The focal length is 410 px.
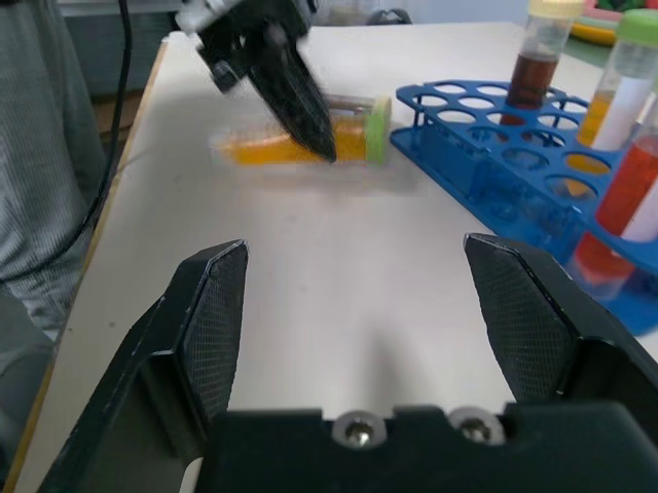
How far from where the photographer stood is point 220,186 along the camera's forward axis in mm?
274

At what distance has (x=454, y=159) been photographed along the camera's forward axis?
0.273 metres

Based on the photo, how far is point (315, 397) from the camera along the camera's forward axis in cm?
15.7

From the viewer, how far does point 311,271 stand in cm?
21.4

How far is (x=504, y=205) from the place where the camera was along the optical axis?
0.861 ft

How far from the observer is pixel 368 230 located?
242 mm

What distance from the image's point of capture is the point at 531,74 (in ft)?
0.947

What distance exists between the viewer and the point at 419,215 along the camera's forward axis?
25.8cm

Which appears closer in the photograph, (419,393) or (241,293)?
(241,293)

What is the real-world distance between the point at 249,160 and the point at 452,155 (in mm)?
143

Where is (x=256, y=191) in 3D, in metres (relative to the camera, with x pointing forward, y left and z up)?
(0.270, 0.045, 0.036)

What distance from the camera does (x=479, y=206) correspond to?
26.2 cm

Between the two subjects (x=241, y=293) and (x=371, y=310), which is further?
(x=371, y=310)

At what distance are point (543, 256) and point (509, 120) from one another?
0.259 meters

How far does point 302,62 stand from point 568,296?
0.649 feet

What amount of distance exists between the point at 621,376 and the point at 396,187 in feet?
0.754

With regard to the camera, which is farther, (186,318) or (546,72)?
(546,72)

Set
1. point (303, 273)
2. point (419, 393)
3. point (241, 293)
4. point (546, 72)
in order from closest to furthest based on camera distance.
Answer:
point (241, 293), point (419, 393), point (303, 273), point (546, 72)

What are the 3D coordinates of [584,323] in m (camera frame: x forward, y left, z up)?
(0.063, -0.040, -0.012)

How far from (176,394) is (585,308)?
0.067 metres

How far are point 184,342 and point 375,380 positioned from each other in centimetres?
11.7

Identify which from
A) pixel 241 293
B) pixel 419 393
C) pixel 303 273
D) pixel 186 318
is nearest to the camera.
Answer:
pixel 186 318

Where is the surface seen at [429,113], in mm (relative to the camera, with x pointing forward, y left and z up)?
(290, -75, 94)
